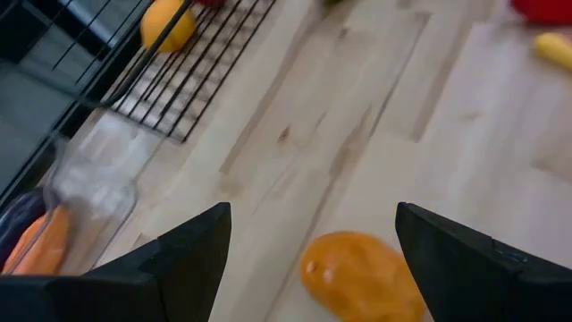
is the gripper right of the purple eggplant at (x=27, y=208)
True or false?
true

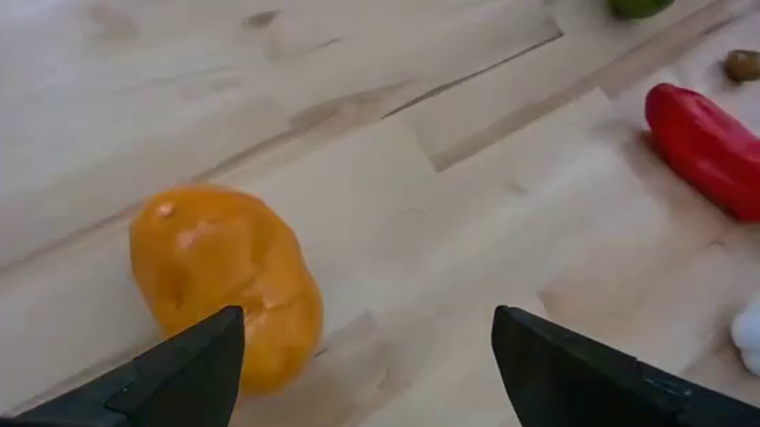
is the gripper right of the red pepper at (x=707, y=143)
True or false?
false

